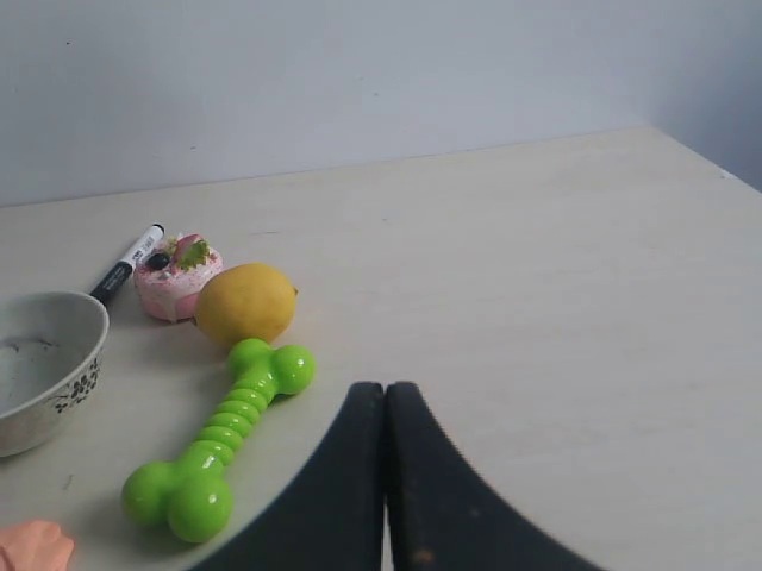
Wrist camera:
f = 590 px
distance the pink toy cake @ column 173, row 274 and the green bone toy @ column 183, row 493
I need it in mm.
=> Around 192 millimeters.
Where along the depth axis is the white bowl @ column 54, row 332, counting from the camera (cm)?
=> Maybe 40.6 centimeters.
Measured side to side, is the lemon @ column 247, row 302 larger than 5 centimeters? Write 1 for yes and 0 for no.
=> 1
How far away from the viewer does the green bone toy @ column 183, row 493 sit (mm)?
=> Approximately 288 millimeters.
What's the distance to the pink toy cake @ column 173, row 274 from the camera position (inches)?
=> I'd say 17.3 inches.
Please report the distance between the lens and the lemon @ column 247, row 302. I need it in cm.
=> Close to 38.6 centimeters.
